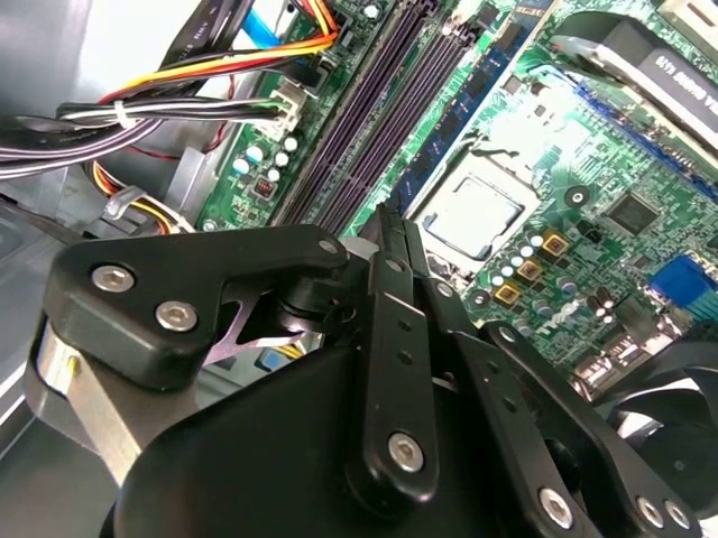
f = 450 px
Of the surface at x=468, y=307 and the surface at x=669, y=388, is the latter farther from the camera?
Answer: no
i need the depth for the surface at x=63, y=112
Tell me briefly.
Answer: It's 6.1 in away.
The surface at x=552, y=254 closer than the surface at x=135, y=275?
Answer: no
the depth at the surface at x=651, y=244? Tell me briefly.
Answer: Looks like 9.1 in.
